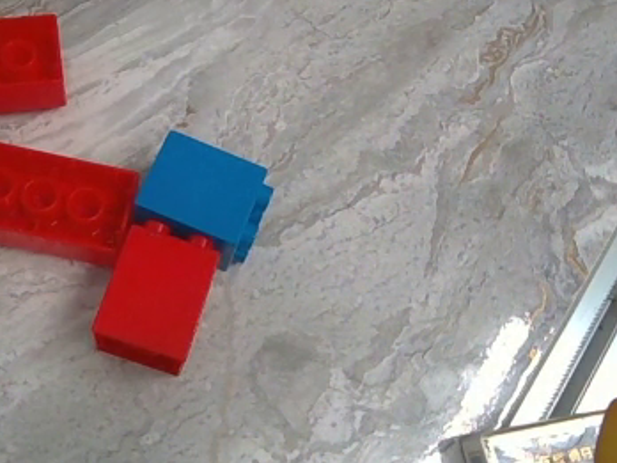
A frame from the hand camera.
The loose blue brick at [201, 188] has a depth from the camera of 24 centimetres.
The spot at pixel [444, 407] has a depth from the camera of 27 centimetres.
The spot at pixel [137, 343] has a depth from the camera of 22 centimetres.
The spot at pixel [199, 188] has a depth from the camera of 24 centimetres.
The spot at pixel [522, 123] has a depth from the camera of 32 centimetres.
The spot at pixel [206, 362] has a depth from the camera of 25 centimetres.
